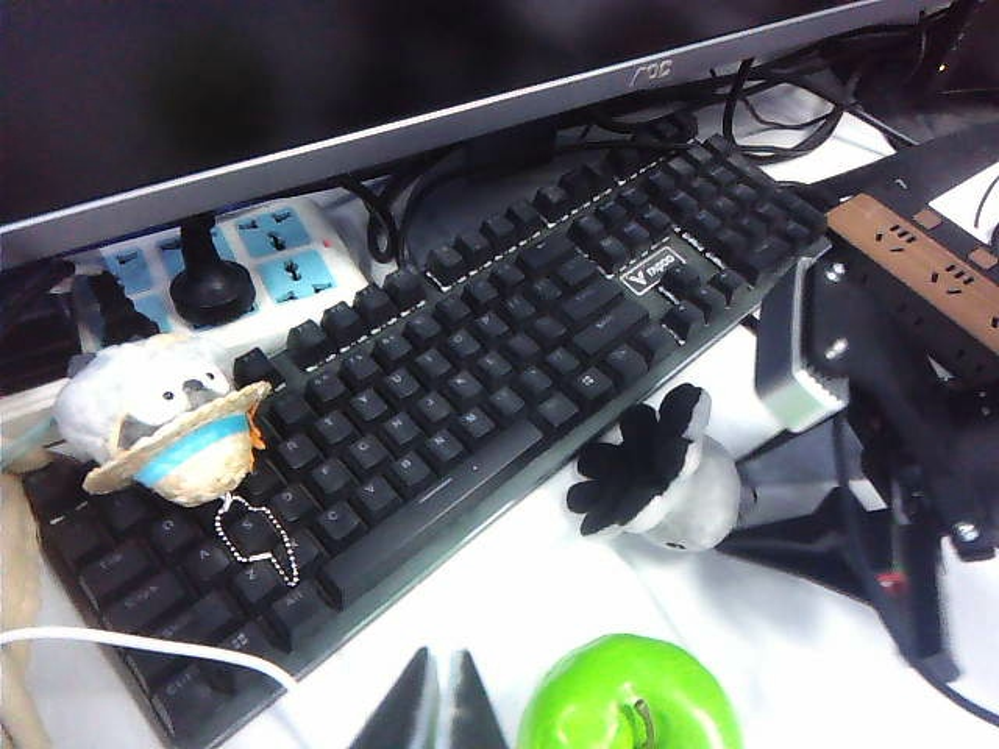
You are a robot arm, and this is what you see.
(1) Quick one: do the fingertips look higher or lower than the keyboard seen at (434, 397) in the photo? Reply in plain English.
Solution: In the photo, the fingertips appear lower than the keyboard seen at (434, 397).
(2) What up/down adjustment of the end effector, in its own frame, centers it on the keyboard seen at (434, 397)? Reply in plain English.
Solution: It's 92 millimetres down.
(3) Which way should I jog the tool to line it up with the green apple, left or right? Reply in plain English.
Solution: Right, judging by the image.
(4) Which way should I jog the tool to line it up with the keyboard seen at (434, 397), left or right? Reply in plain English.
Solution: Left, judging by the image.
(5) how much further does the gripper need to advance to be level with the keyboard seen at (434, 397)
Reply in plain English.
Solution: About 224 millimetres.
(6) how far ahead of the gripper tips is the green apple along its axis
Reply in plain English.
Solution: 91 millimetres ahead.
